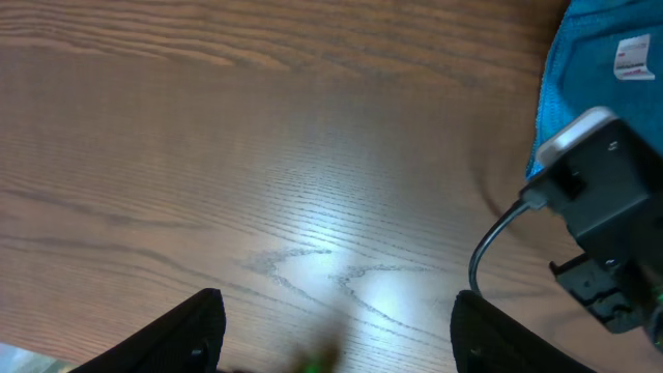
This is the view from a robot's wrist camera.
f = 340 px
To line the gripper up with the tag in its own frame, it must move 3.9 centimeters up.
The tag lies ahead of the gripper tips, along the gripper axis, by 20.4 centimeters.
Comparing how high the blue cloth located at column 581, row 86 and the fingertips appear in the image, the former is higher.
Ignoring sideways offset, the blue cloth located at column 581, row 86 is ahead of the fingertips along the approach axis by 21.3 centimeters.
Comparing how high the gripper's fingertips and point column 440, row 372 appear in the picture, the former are higher.
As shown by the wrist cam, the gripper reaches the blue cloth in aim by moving up.
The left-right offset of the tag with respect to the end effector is 23.4 centimeters to the right.
